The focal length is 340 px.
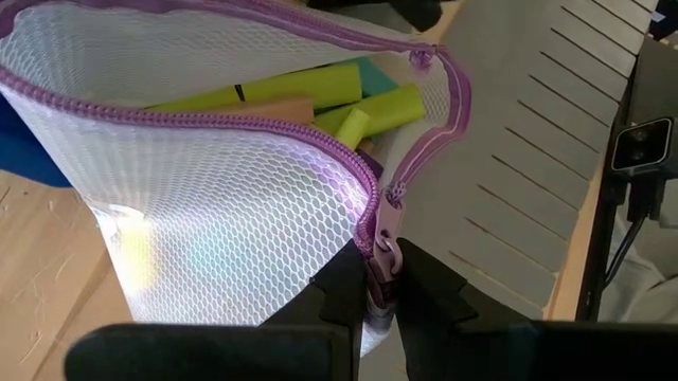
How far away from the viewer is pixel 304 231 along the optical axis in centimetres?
12.7

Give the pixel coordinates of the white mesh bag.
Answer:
(201,212)

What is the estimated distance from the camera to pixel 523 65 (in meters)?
0.332

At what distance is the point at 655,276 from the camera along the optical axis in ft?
0.949

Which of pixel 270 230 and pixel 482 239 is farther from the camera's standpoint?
pixel 482 239

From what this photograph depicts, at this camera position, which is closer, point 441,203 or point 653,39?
point 441,203

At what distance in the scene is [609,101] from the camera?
34.5 centimetres

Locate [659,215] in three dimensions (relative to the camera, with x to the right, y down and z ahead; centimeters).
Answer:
(26.3, 1.8, 28.1)

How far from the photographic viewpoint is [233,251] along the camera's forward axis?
14.4 centimetres

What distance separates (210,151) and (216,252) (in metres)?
0.051

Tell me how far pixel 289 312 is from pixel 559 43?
407mm

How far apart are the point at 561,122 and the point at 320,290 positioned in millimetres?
349

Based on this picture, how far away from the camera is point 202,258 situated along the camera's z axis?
0.152m

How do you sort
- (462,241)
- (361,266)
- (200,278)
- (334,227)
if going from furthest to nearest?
(462,241), (200,278), (334,227), (361,266)

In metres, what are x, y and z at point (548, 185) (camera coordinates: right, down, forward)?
(0.188, -0.007, 0.310)

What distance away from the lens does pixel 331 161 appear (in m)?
0.113

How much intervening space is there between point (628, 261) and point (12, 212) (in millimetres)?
478

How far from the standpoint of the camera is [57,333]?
0.219m
